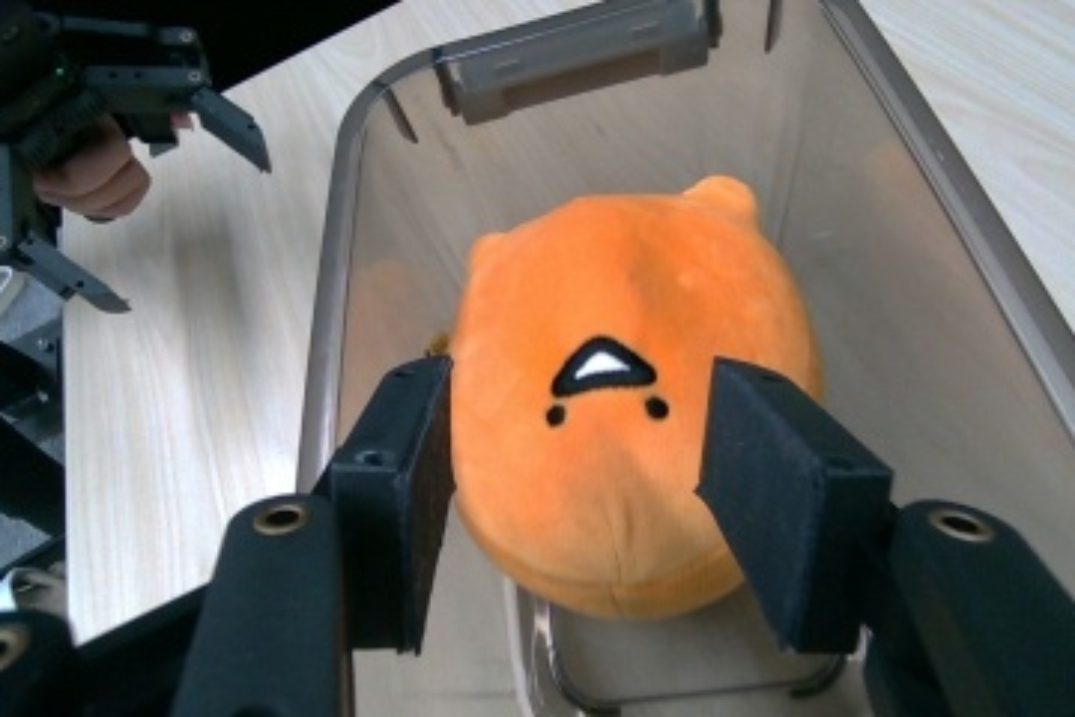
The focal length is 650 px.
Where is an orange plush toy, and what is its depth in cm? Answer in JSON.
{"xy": [634, 288], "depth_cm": 17.7}
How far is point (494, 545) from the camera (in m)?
0.178
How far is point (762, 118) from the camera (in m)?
0.237
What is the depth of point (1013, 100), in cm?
31.4
